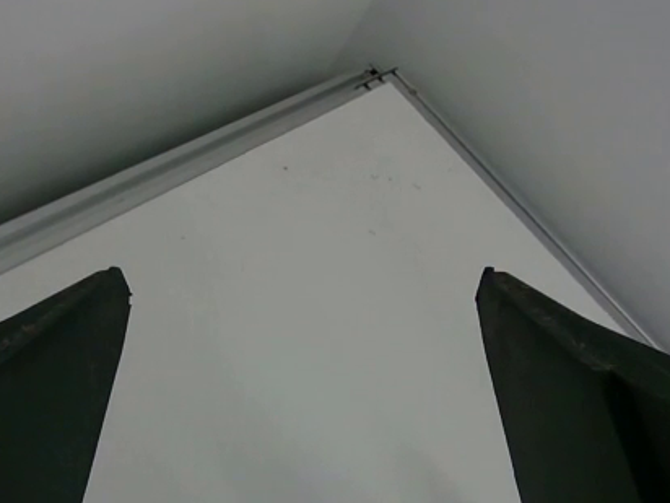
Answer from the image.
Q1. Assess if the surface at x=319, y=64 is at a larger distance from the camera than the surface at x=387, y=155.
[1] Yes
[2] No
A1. [1] Yes

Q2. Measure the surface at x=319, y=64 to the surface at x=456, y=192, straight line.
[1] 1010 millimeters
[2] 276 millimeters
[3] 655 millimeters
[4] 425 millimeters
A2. [2] 276 millimeters

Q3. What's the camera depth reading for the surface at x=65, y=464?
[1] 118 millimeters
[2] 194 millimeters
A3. [1] 118 millimeters

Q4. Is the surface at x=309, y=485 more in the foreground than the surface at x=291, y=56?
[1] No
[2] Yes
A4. [2] Yes

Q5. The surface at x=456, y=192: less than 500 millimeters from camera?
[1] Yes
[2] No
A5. [2] No

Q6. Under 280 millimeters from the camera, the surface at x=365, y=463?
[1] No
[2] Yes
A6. [1] No

